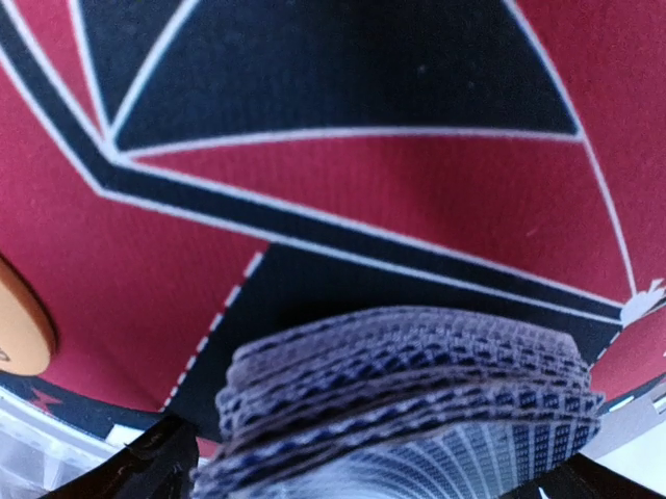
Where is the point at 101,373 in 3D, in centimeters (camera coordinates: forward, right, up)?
(6.6, -5.5, -3.0)

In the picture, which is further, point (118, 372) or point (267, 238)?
point (118, 372)

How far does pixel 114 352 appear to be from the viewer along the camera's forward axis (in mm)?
60

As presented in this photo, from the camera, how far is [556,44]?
29 mm

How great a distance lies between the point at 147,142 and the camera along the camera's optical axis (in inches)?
1.35

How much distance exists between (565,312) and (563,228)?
0.025 metres

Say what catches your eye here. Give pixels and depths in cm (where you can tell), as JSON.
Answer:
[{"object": "orange button disc", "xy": [16, 322]}, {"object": "mat", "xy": [416, 198], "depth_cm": 4.2}]

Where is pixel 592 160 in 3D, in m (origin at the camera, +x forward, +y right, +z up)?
(0.039, 0.035, 0.012)

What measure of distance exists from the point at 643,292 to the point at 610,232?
33mm

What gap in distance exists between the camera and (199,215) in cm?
4.1

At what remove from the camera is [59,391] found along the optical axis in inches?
2.85

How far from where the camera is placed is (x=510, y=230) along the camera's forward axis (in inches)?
1.81

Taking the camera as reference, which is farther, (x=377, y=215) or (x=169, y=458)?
(x=169, y=458)

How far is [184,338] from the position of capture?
0.057m

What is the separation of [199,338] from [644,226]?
0.083 meters

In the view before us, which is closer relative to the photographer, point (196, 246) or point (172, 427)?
point (196, 246)

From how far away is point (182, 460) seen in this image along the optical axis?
0.083 m

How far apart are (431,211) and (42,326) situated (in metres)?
0.073
